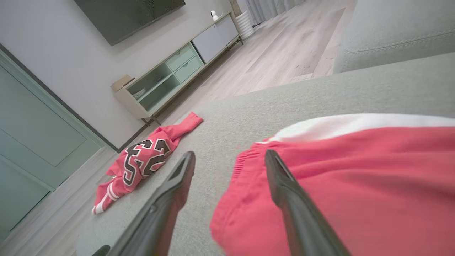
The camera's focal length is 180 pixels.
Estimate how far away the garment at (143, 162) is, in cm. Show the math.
True span ~ 6.3 cm
Opposite edges: (130, 146), (152, 172)
Span in the image = sqrt((152 - 130)**2 + (172 - 146)**2) = 34 px
Depth = focal length * true span / span in the image = 180 * 6.3 / 34 = 33.4 cm
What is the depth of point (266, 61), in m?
1.650
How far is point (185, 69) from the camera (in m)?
2.076
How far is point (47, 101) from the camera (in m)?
2.191
